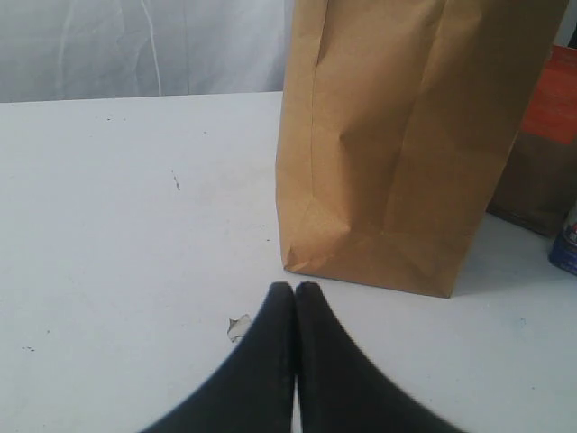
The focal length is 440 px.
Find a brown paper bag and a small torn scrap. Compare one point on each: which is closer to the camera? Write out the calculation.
Brown paper bag: pixel (407, 92), depth ≈ 27.1 cm
Small torn scrap: pixel (235, 329), depth ≈ 32.7 cm
Comparison: 27.1 < 32.7
Closer: brown paper bag
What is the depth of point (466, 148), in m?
0.293
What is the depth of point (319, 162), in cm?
32.1
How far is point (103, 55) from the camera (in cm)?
72.3
